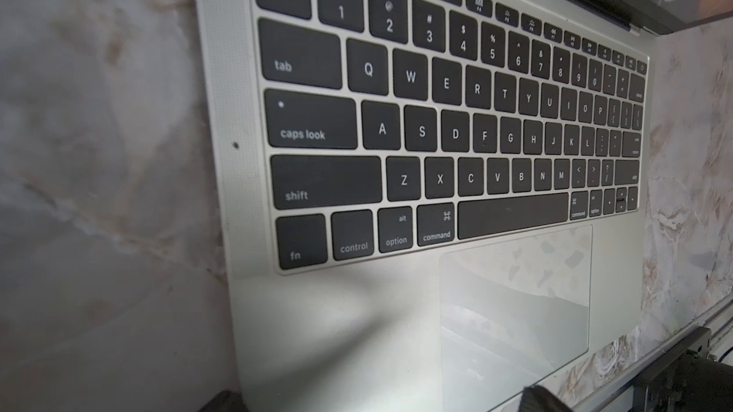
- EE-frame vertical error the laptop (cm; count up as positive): +8.0
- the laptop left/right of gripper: right
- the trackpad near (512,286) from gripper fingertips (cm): 10.4
